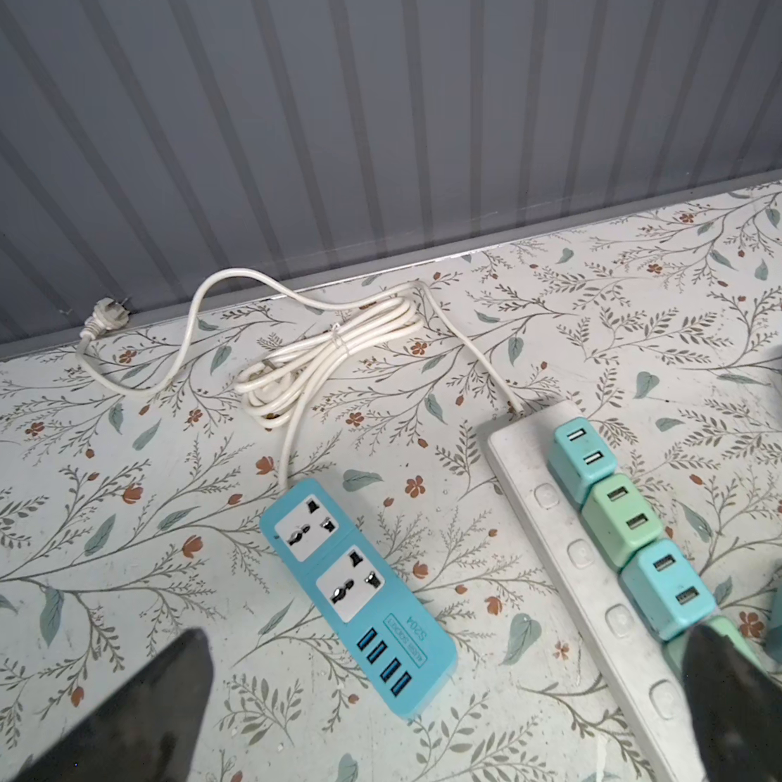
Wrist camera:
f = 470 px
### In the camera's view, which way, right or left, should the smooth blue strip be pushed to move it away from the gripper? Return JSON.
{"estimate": "left"}

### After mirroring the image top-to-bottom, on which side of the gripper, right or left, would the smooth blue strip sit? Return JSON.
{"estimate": "left"}

